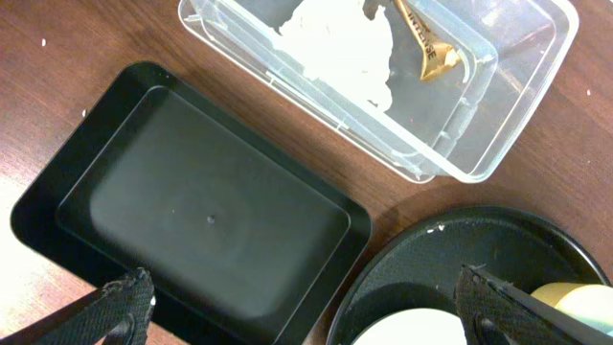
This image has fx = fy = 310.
70 cm — is the spot at pixel x=397, y=189 closer than that to the camera? (Y/N)
Answer:
Y
Find the depth of the spot at pixel x=594, y=318.
Answer:
31.7 cm
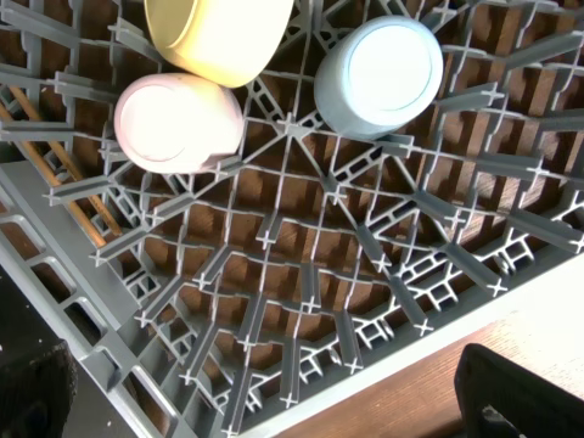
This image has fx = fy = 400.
22 cm — is the spot at pixel x=571, y=278 closer than that to the camera? (Y/N)
Answer:
N
Find the depth of the spot at pixel x=26, y=72.
Answer:
30.4 cm
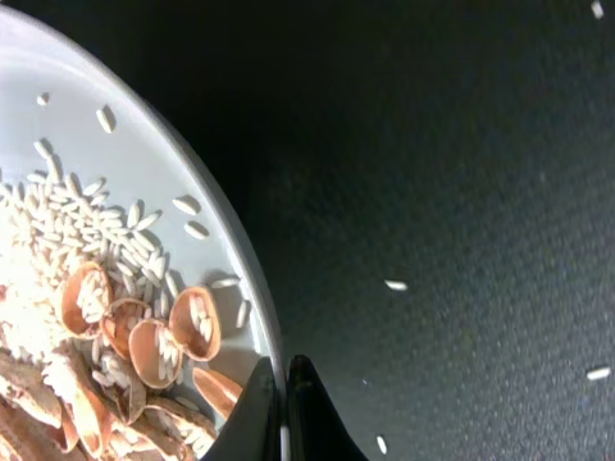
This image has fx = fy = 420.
7.1 cm — is the spot at pixel x=203, y=97 closer than that to the camera? (Y/N)
Answer:
N
Find the depth of the spot at pixel x=474, y=379.
Answer:
15.3 cm
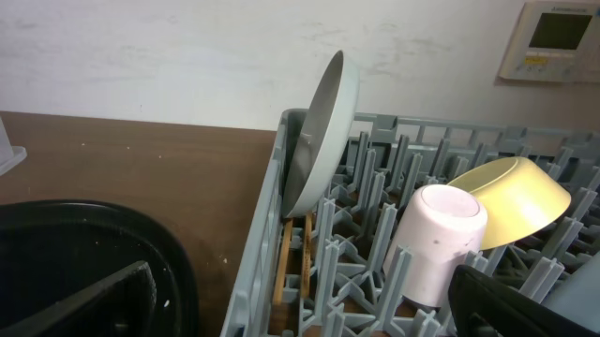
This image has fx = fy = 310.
90 cm — is the spot at pixel x=326, y=27 closer than that to the camera? (Y/N)
Answer:
Y
Find the depth of the spot at pixel x=66, y=227.
Answer:
34.2 cm
